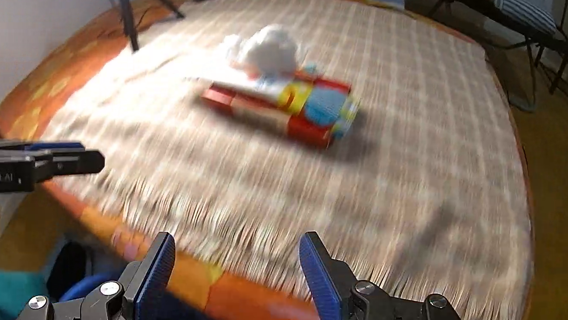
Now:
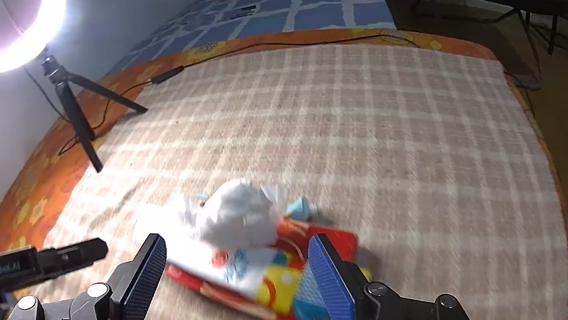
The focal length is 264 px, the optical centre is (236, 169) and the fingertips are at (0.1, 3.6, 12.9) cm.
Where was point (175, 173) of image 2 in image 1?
[211, 50]
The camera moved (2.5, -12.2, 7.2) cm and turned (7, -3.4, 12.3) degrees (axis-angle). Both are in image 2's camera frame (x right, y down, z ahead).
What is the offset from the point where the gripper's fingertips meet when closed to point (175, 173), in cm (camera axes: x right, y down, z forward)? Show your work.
Same point in image 1: (211, 50)
Lens distortion: too large to triangulate
Depth ≈ 30.3 cm
Right of the camera ≈ -7.2 cm
Down from the camera ≈ 0.4 cm
Offset = (right, down, depth) − fingertips = (-7.2, 0.4, 30.3) − (0.1, 3.6, 12.9) = (-7.3, -3.2, 17.4) cm
Between the fingers? no
